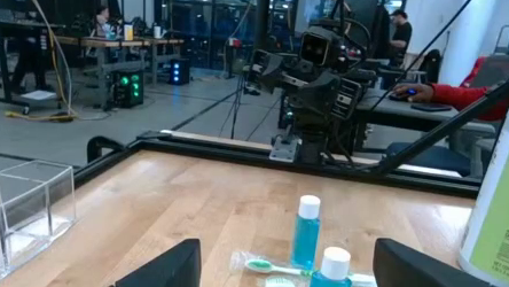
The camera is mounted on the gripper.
Query: How far ahead along the tool axis is the translucent blue plastic bottle at (308, 212) from the TCP (centimetres)? Just the number.
Result: 28.1
Query: Please say if the translucent blue plastic bottle at (308, 212) is on the left or right of the tool.
Result: right
